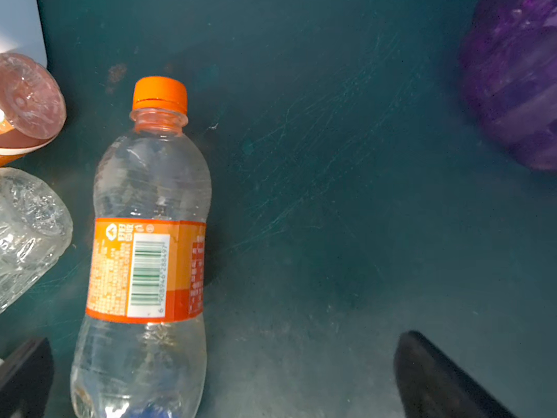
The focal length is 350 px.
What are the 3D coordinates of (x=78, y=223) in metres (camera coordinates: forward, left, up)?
(0.217, 0.134, -0.009)

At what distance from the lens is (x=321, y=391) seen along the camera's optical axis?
0.20 meters

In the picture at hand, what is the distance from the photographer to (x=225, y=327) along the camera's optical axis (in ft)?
0.66

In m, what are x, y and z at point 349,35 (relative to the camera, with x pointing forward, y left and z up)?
(0.206, -0.041, 0.096)

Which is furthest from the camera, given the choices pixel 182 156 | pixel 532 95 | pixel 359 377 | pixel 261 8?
pixel 261 8

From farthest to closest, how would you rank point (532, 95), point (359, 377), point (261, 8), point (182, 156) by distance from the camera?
point (261, 8) → point (359, 377) → point (182, 156) → point (532, 95)

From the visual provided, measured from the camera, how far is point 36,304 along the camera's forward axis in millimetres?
215

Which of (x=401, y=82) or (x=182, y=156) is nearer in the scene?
(x=182, y=156)

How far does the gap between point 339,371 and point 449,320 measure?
0.06m

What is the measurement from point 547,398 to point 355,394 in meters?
0.08

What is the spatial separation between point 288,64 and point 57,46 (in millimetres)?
179

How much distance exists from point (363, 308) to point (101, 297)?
0.13 meters

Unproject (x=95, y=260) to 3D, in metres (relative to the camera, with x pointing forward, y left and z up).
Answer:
(0.157, 0.087, -0.023)

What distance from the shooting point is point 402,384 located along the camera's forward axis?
10.8 cm

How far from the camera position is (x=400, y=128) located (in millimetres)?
200

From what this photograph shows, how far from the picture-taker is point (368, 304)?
0.20m

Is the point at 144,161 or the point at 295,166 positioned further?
the point at 295,166

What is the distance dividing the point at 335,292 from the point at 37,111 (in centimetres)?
20.0

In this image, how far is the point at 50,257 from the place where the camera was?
0.19 m

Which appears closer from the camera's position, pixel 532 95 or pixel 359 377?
pixel 532 95

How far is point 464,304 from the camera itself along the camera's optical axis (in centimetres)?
19.1

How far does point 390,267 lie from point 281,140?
0.276ft

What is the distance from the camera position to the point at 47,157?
0.733ft
